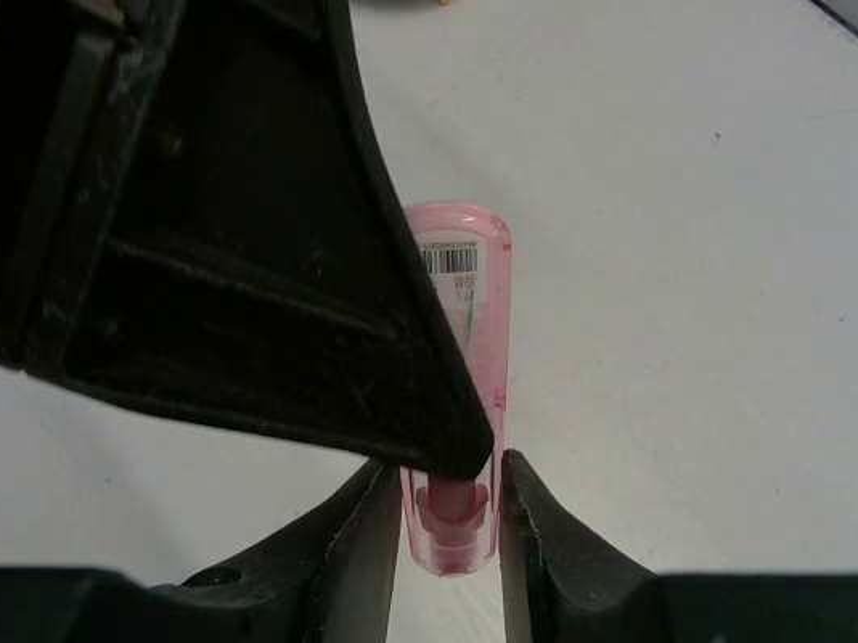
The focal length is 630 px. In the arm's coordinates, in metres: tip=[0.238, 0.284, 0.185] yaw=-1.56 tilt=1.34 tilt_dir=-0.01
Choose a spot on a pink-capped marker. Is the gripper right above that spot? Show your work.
Pink-capped marker: pixel (465, 241)
Spot straight below the gripper: (451, 465)
Error right in the image ≈ -0.002 m
Error up in the image ≈ 0.027 m
Image right, in the arm's axes = (cos(yaw), sin(yaw)) = (cos(-1.56), sin(-1.56)) = (0.011, -1.000)
Image up, in the arm's axes = (-sin(yaw), cos(yaw)) = (1.000, 0.011)
Move = error right × image right + error up × image up = -0.002 × (0.011, -1.000) + 0.027 × (1.000, 0.011) = (0.027, 0.002) m
Goal = tip + move = (0.238, 0.284) + (0.027, 0.002) = (0.265, 0.286) m
Length of the move = √(0.027² + 0.002²) = 0.027 m
Lined up (within 0.02 m)? 0.027 ≥ 0.02, so no
